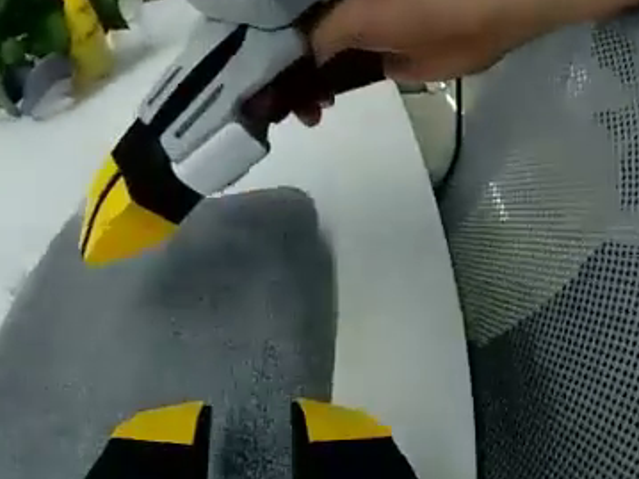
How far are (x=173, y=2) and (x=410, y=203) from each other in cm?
137.9

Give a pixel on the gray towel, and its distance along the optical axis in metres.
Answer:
(189, 333), 0.177 metres

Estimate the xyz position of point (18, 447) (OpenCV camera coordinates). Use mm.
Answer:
(-142, 106, 119)

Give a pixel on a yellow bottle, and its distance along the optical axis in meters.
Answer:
[80, 22], 0.418 meters

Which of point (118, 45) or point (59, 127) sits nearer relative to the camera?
point (59, 127)

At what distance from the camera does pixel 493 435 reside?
0.485 ft

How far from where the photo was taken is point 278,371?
16.4 centimetres

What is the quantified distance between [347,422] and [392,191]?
19.2cm

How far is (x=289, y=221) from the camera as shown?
23.3 centimetres

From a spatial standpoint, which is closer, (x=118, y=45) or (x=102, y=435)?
(x=102, y=435)

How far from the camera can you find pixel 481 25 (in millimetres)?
127

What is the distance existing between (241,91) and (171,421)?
10.8cm

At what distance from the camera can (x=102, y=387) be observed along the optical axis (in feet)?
0.497

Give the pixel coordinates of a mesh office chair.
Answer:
[634,333]

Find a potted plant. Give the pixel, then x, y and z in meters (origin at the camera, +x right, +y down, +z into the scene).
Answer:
(20,13), at (-0.442, -0.353, 0.359)

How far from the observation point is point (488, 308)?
0.190 m

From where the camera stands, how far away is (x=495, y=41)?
0.136 m

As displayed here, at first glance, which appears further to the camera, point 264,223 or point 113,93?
point 113,93

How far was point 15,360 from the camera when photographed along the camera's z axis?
0.507 ft

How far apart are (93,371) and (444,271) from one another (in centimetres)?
19.8

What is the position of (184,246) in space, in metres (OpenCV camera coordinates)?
(-0.082, 0.005, 0.220)
